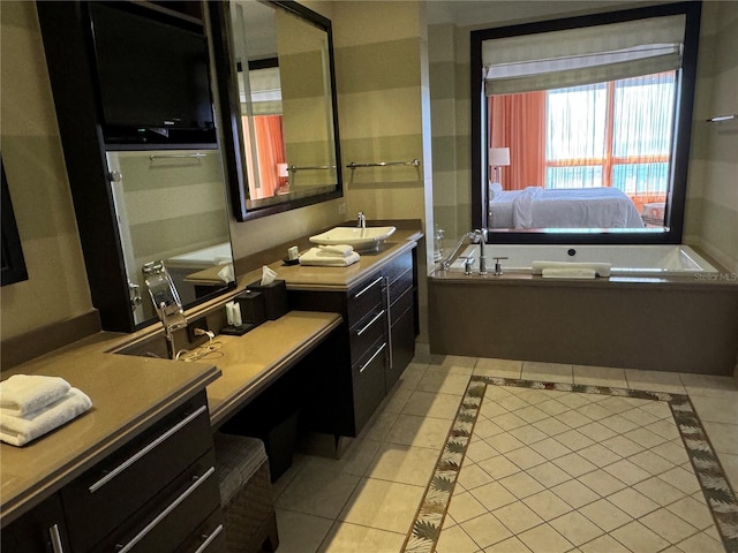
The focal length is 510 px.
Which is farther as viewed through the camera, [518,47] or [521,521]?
[518,47]

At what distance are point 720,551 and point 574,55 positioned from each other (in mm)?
3611

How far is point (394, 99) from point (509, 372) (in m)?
1.88

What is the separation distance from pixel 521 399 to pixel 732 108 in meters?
2.32

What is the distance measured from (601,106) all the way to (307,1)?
5.73 metres

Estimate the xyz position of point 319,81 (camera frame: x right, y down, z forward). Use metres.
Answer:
(-0.30, -1.19, 3.10)

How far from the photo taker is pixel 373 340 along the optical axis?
8.21 ft

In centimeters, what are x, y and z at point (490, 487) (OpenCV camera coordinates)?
(51, 89, 215)

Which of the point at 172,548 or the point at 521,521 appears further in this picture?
the point at 521,521

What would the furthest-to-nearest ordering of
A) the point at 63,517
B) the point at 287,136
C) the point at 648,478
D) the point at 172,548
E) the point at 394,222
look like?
1. the point at 394,222
2. the point at 287,136
3. the point at 648,478
4. the point at 172,548
5. the point at 63,517

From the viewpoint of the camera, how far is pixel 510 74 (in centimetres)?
430

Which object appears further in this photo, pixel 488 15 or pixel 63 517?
pixel 488 15

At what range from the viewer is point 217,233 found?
2115 millimetres

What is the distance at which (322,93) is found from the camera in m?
3.13

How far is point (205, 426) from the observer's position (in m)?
1.33

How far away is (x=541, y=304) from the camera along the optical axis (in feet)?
10.7

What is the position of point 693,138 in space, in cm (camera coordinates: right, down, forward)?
(245, -104, 385)

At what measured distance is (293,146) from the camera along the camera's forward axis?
9.34 ft

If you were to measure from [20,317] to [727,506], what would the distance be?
100 inches

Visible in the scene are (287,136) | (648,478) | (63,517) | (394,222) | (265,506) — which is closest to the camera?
(63,517)

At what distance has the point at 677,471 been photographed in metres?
2.18

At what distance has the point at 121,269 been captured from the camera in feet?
5.28

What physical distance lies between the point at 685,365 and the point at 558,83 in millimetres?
2456
